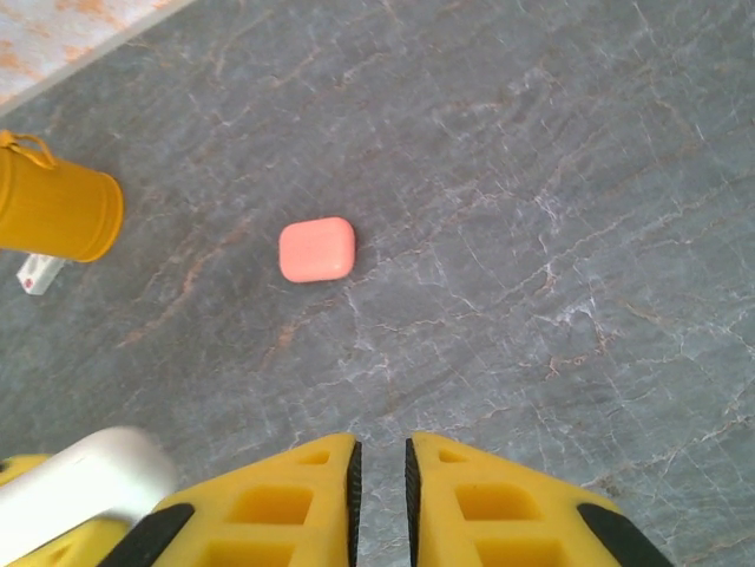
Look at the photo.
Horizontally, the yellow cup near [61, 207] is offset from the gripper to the left.
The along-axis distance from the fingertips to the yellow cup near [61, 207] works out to 31.4 cm.
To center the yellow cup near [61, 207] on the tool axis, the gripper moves 27.8 cm to the left and 4.4 cm down.
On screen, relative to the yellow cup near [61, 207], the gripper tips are lower.
